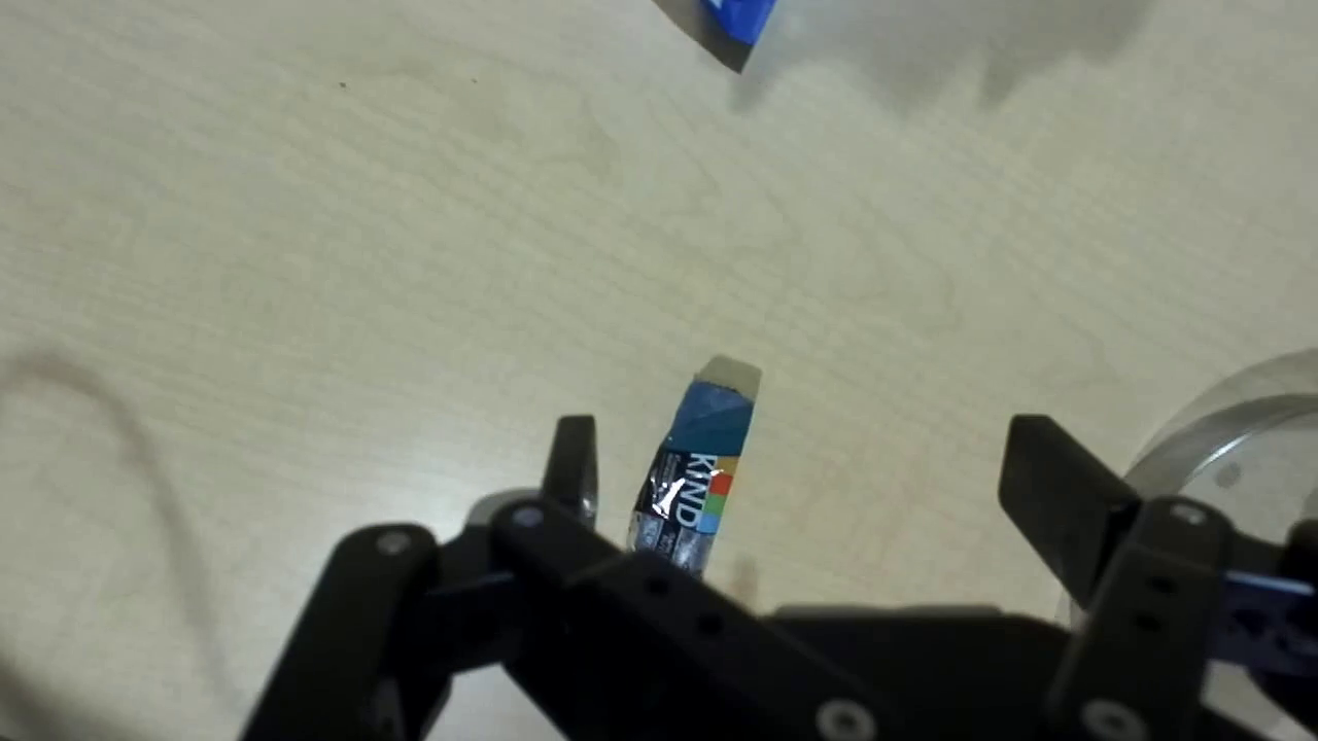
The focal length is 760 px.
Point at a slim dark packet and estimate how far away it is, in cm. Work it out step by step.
Pixel: (701, 468)
Edge pixels: (660, 446), (734, 474)
Size in the image = sqrt((734 - 660)^2 + (474 - 446)^2) = 79 px
True size ≈ 3.4 cm
Distance = focal length * true size / size in the image = 760 * 3.4 / 79 = 32.7 cm
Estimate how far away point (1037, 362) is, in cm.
33.9
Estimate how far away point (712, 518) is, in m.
0.337
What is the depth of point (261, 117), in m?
0.306
